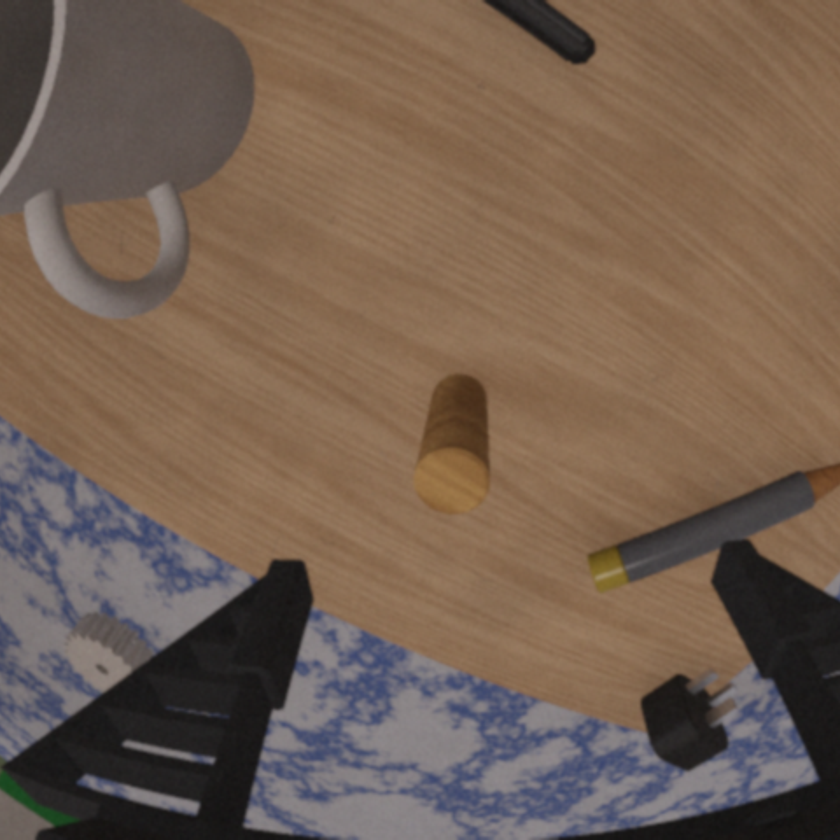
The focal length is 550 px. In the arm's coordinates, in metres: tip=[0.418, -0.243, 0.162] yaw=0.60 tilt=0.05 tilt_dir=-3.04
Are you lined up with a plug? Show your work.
Plug: pixel (688, 720)
Spot straight below the gripper: (499, 375)
Error right in the image ≈ 0.094 m
Error up in the image ≈ -0.160 m
Image right, in the arm's axes = (cos(yaw), sin(yaw)) = (cos(0.60), sin(0.60)) = (0.825, 0.565)
Image up, in the arm's axes = (-sin(yaw), cos(yaw)) = (-0.565, 0.825)
Move = error right · image right + error up · image up = 0.094 · (0.825, 0.565) + (-0.160) · (-0.565, 0.825) = (0.168, -0.079) m
Goal = tip + move = (0.418, -0.243) + (0.168, -0.079) = (0.586, -0.322) m
Length of the move = √(0.168² + (-0.079)²) = 0.186 m
Lined up (within 0.02 m)? 0.186 ≥ 0.02, so no
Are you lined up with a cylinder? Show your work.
Cylinder: pixel (455, 447)
Spot straight below the gripper: (499, 375)
Error right in the image ≈ -0.013 m
Error up in the image ≈ 0.000 m
Image right, in the arm's axes = (cos(yaw), sin(yaw)) = (cos(0.60), sin(0.60)) = (0.825, 0.565)
Image up, in the arm's axes = (-sin(yaw), cos(yaw)) = (-0.565, 0.825)
Move = error right · image right + error up · image up = -0.013 · (0.825, 0.565) + 0.000 · (-0.565, 0.825) = (-0.011, -0.007) m
Goal = tip + move = (0.418, -0.243) + (-0.011, -0.007) = (0.407, -0.250) m
Length of the move = √((-0.011)² + (-0.007)²) = 0.013 m
Lined up (within 0.02 m)? 0.013 < 0.02, so yes
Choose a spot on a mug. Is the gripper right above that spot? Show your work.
Mug: pixel (86, 132)
Spot straight below the gripper: (499, 375)
Error right in the image ≈ -0.090 m
Error up in the image ≈ 0.086 m
Image right, in the arm's axes = (cos(yaw), sin(yaw)) = (cos(0.60), sin(0.60)) = (0.825, 0.565)
Image up, in the arm's axes = (-sin(yaw), cos(yaw)) = (-0.565, 0.825)
Move = error right · image right + error up · image up = -0.090 · (0.825, 0.565) + 0.086 · (-0.565, 0.825) = (-0.123, 0.020) m
Goal = tip + move = (0.418, -0.243) + (-0.123, 0.020) = (0.295, -0.223) m
Length of the move = √((-0.123)² + 0.020²) = 0.125 m
Lined up (within 0.02 m)? 0.125 ≥ 0.02, so no
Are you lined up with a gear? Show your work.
Gear: pixel (105, 650)
Spot straight below the gripper: (499, 375)
Error right in the image ≈ -0.214 m
Error up in the image ≈ -0.148 m
Image right, in the arm's axes = (cos(yaw), sin(yaw)) = (cos(0.60), sin(0.60)) = (0.825, 0.565)
Image up, in the arm's axes = (-sin(yaw), cos(yaw)) = (-0.565, 0.825)
Move = error right · image right + error up · image up = -0.214 · (0.825, 0.565) + (-0.148) · (-0.565, 0.825) = (-0.093, -0.243) m
Goal = tip + move = (0.418, -0.243) + (-0.093, -0.243) = (0.325, -0.486) m
Length of the move = √((-0.093)² + (-0.243)²) = 0.260 m
Lined up (within 0.02 m)? 0.260 ≥ 0.02, so no
